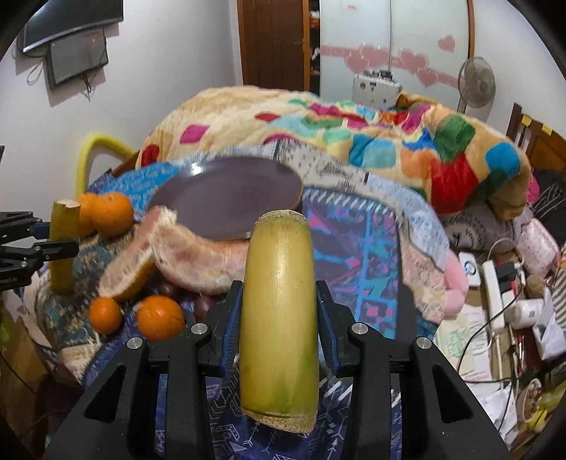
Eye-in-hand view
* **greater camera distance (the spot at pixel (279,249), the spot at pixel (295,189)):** The spot at pixel (295,189)
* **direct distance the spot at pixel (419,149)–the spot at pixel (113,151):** 157 centimeters
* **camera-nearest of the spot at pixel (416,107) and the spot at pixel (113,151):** The spot at pixel (416,107)
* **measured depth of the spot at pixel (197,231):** 22 centimeters
